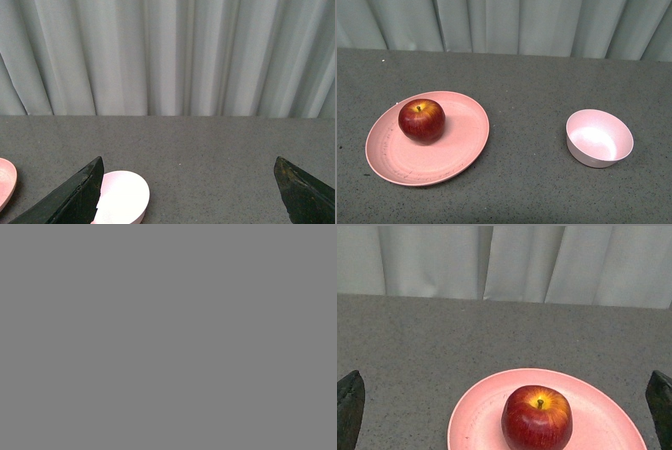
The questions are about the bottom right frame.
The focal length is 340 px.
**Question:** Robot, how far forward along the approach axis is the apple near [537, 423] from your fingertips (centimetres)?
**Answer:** 17.0 centimetres

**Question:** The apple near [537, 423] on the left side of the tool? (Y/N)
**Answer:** N

